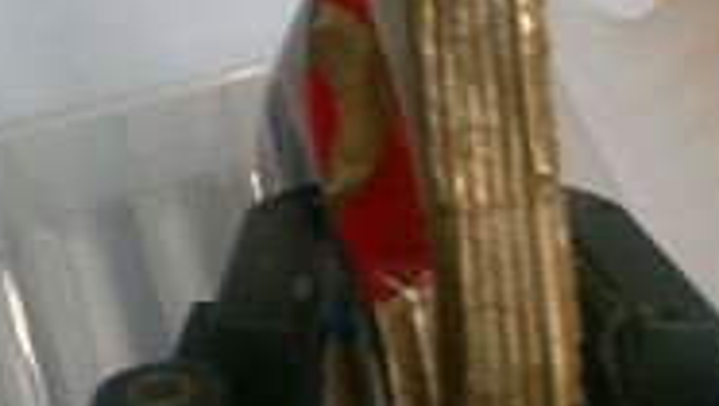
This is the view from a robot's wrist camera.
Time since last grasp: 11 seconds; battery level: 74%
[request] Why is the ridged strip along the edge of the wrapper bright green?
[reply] The ridged strip isn't green; it is gold.
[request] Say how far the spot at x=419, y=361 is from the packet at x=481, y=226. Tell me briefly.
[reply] ~1.6 cm
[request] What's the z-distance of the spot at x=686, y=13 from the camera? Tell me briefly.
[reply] Maybe 20.0 cm.
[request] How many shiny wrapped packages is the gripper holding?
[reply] The gripper is holding one shiny wrapped package.
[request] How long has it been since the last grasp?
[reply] It has been 11 seconds since the last grasp.
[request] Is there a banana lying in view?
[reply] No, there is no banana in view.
